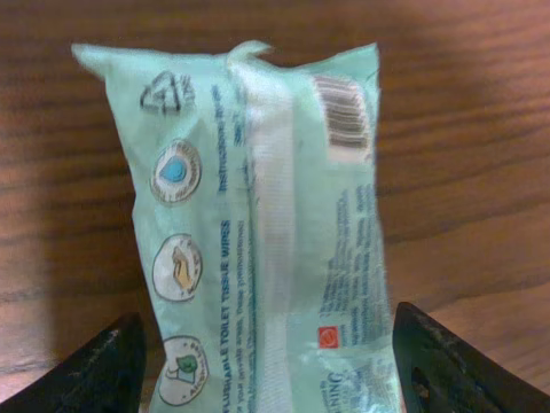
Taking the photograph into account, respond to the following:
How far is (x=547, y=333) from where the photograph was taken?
147 millimetres

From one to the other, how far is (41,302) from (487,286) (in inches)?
5.80

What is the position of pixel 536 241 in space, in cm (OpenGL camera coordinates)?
(10.2, -1.4, -14.7)

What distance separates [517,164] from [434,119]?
40mm

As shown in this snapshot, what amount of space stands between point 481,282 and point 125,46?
0.474ft

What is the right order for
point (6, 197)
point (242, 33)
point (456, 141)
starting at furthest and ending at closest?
1. point (456, 141)
2. point (242, 33)
3. point (6, 197)

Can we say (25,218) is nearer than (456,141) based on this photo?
Yes

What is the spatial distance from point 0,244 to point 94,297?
28 mm

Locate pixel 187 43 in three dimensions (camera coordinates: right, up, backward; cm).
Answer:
(-2.6, 4.9, -11.0)

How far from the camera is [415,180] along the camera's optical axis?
0.132 meters

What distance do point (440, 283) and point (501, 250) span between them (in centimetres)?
3.0

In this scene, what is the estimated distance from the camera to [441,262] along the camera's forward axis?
0.439ft

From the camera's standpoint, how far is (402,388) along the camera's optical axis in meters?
0.092

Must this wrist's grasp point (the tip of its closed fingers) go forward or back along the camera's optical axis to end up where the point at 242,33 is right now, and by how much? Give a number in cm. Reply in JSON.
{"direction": "forward", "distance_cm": 2.0}

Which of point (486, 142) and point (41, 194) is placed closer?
point (41, 194)

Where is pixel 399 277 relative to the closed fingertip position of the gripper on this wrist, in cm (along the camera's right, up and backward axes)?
(4.6, 1.0, -3.4)

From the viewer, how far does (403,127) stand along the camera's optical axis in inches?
5.16

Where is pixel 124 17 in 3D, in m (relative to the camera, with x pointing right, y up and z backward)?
(-0.044, 0.055, -0.105)

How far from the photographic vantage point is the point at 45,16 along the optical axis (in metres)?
0.099

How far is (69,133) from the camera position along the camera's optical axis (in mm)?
100

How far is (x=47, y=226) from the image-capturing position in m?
0.098

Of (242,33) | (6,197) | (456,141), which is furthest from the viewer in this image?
(456,141)

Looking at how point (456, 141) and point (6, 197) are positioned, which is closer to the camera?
point (6, 197)

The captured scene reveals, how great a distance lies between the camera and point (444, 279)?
13.4 cm

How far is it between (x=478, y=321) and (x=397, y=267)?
4.0 centimetres

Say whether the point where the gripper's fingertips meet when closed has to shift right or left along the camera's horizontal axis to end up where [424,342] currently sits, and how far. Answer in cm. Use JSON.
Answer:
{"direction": "right", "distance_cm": 3.5}

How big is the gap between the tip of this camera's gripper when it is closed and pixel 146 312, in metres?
0.035
